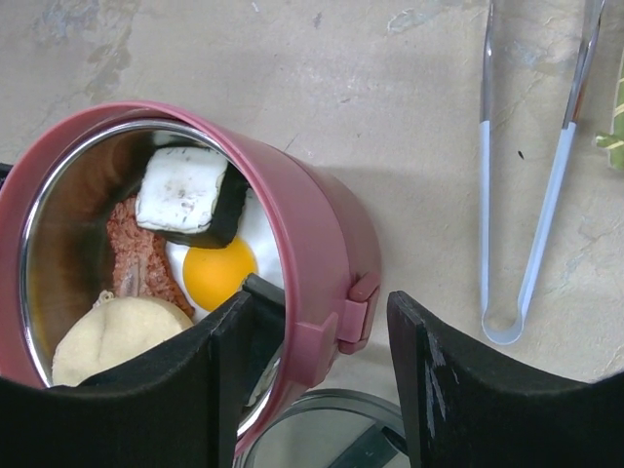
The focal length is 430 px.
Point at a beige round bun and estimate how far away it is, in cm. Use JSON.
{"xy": [130, 324], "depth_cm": 17.4}
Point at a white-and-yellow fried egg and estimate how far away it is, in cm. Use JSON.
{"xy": [210, 270], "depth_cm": 19.4}
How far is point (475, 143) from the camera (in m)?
0.268
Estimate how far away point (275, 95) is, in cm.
31.3
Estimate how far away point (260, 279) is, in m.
0.174
